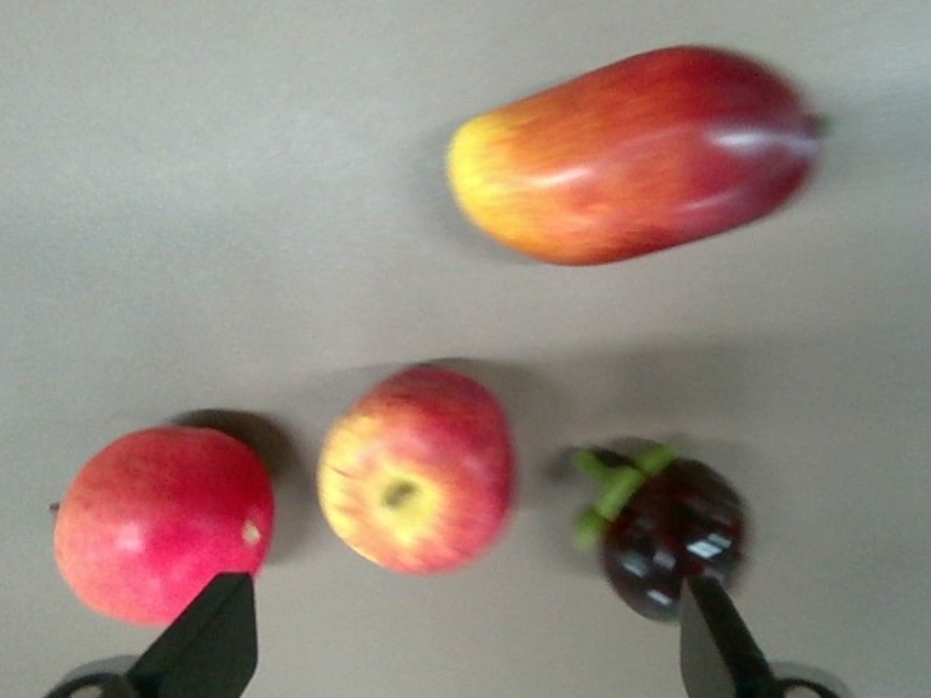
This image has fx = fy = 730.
If a line-scan sensor read this frame column by column starting from the left edge, which would it capture first, the apple or the red fruit at (165,521)?
Options: the apple | the red fruit
the red fruit
If I'm facing the camera, should I look to my left or right of the red fruit at (165,521) to find the apple?
Options: left | right
left
